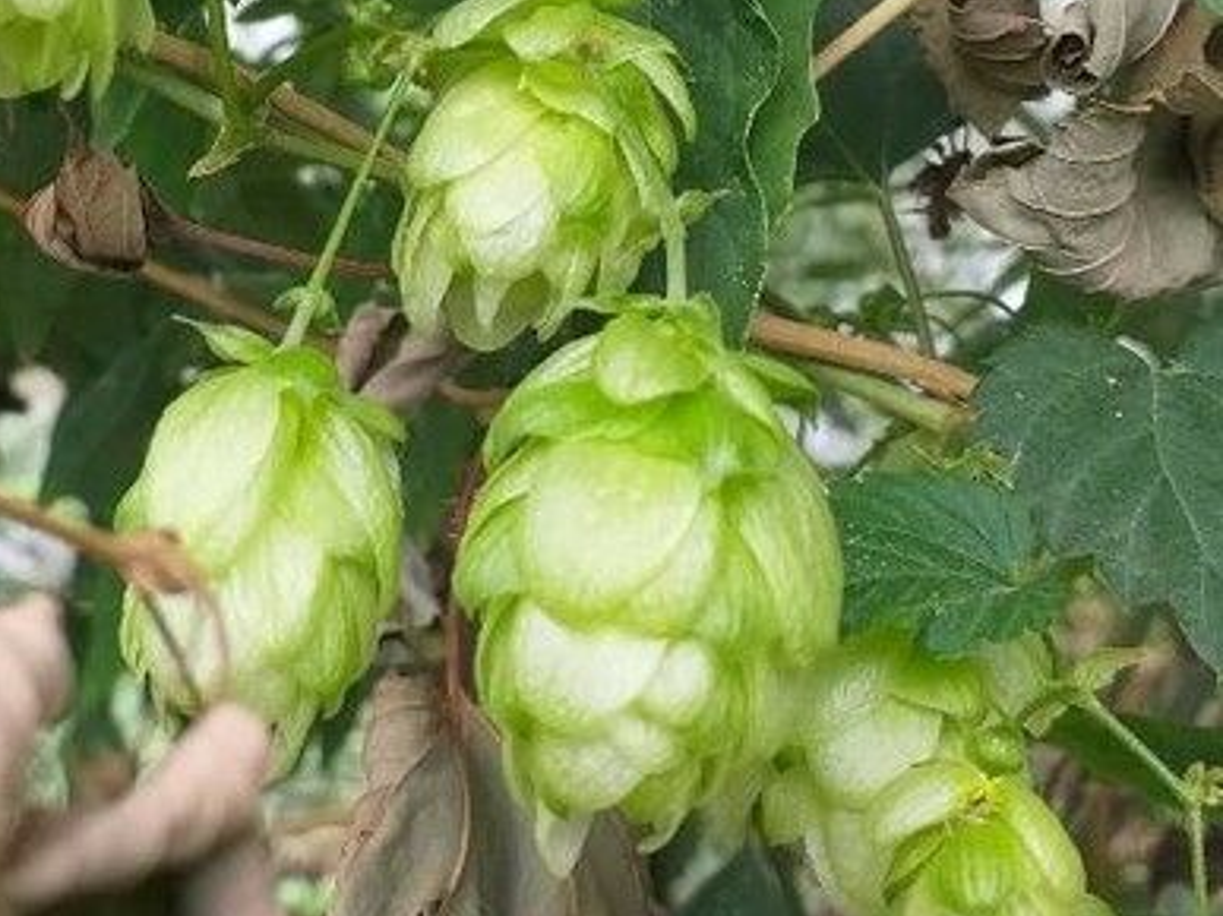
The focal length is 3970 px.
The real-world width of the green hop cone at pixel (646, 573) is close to 28mm.
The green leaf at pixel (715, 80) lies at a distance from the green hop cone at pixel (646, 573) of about 80mm.
